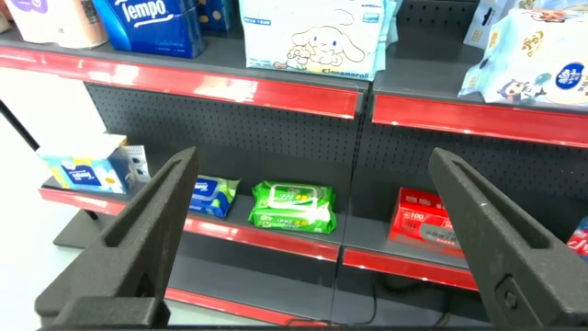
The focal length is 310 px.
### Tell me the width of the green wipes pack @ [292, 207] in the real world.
11.1 cm

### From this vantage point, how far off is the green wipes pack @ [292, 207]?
70.6 cm

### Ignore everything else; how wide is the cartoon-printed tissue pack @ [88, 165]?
13.5 cm

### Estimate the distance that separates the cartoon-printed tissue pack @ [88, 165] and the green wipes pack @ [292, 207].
50.6 cm

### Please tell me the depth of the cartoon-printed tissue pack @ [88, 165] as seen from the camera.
74.0 cm

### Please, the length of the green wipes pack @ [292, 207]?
17.8 cm

